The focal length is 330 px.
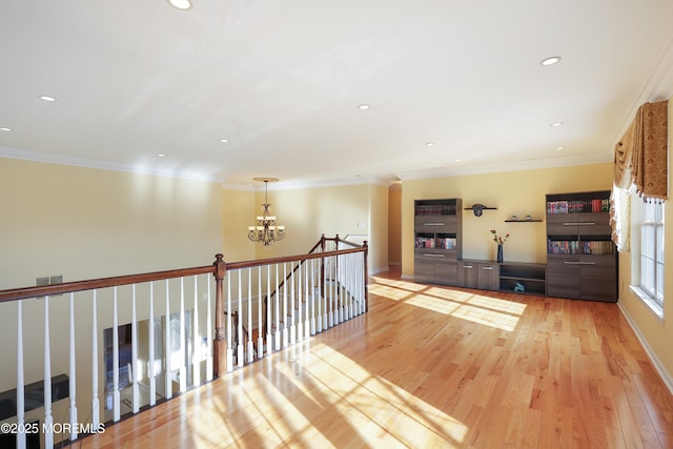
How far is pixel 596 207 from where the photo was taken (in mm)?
5395

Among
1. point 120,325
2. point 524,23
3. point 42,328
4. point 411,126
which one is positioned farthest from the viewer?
point 120,325

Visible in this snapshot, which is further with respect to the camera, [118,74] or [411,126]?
[411,126]

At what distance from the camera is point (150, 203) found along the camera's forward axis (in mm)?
6625

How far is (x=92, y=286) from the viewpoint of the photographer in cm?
211

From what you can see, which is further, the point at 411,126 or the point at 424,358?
the point at 411,126

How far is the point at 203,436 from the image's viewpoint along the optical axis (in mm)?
2041

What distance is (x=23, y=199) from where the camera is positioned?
16.6ft

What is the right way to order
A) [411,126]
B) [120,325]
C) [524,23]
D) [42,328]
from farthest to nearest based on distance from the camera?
[120,325] > [42,328] > [411,126] > [524,23]

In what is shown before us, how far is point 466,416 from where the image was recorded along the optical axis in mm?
2252

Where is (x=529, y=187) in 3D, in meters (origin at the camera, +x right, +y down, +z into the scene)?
(3.65, -0.70, 6.24)

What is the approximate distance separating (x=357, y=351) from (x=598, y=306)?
4207 millimetres

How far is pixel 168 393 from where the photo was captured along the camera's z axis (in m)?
2.45

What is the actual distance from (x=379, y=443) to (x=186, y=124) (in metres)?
3.65

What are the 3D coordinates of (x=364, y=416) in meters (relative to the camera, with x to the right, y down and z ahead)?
(0.19, 1.32, 2.26)

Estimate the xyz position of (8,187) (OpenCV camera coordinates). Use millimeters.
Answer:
(-4876, -548, 4914)

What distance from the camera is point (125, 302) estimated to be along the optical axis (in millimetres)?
5984

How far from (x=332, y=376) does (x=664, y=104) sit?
11.6ft

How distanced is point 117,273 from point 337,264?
4397mm

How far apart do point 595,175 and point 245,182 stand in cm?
780

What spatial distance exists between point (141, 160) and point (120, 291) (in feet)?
7.77

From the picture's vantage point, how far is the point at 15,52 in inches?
86.5

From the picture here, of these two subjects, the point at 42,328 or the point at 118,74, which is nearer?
the point at 118,74
